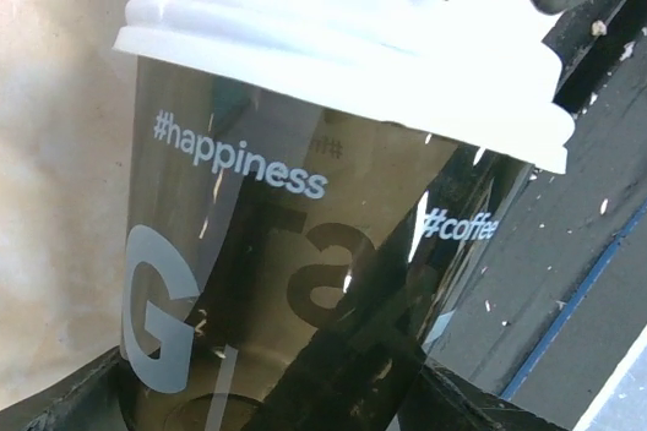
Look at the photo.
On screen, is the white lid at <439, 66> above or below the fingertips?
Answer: Above
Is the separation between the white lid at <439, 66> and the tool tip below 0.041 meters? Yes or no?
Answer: No
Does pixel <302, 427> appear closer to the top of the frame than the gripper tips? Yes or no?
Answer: No
